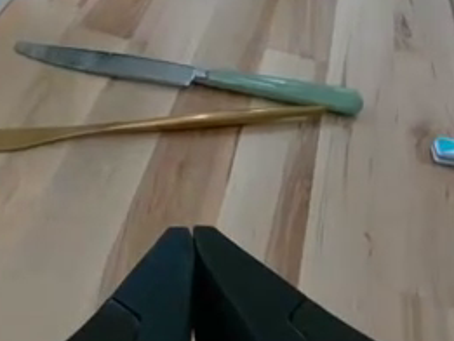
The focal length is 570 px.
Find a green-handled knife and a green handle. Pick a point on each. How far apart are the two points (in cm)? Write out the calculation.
Green-handled knife: pixel (115, 65), depth ≈ 34.9 cm
Green handle: pixel (289, 91), depth ≈ 33.9 cm
Gap in the image plane ≈ 10.6 cm
Depth gap = 34.9 − 33.9 = 1.0 cm
Distance = √(gap in the image plane² + depth gap²) = √(10.6² + 1.0²) = 10.6 cm
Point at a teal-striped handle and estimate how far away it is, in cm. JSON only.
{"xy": [451, 152], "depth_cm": 31.0}
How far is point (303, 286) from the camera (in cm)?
25.5
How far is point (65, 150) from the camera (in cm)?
29.9
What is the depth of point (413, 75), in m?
0.369
